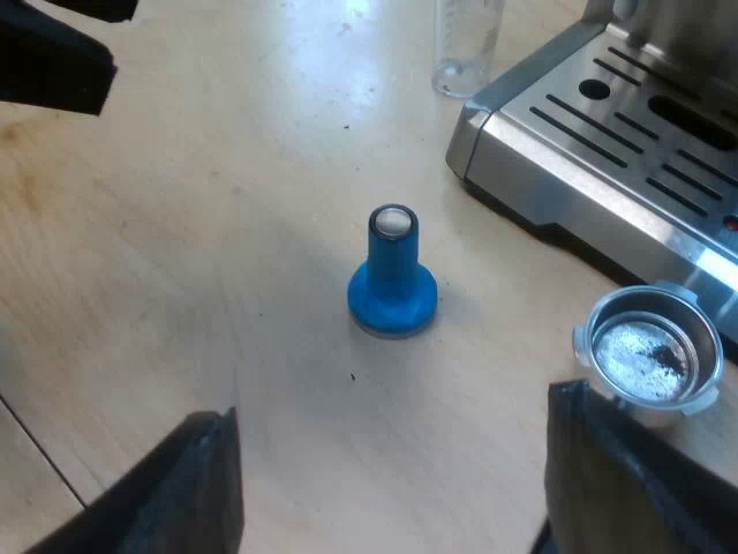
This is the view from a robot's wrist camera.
**Question:** Jaw opening for the tamper?
Options: 1.6 inches | 2.7 inches | 4.7 inches | 8.2 inches
**Answer:** 1.6 inches

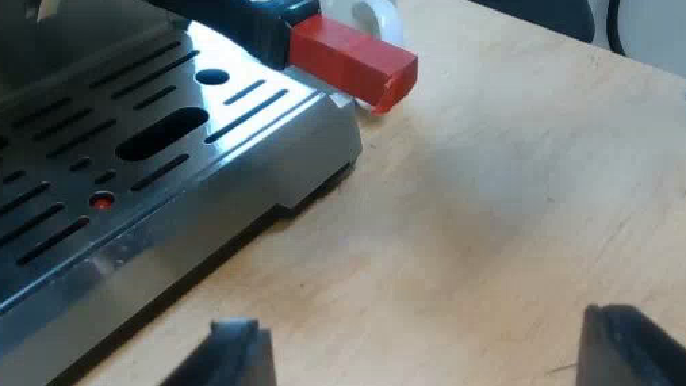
**Question:** Jaw opening for the red block (inches)?
**Answer:** 0.9 inches.

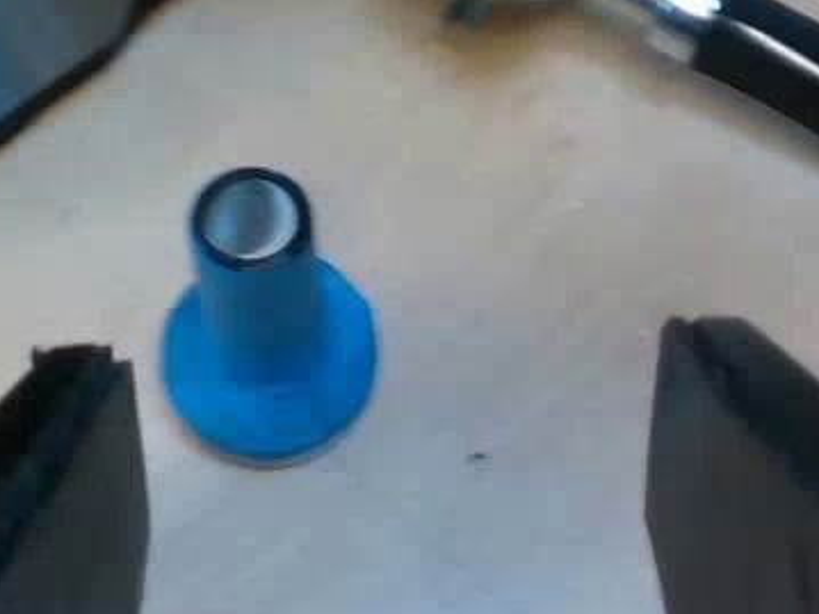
**Question:** Jaw opening for the blue tamper?
Options: 3.2 inches | 1.9 inches
**Answer:** 1.9 inches

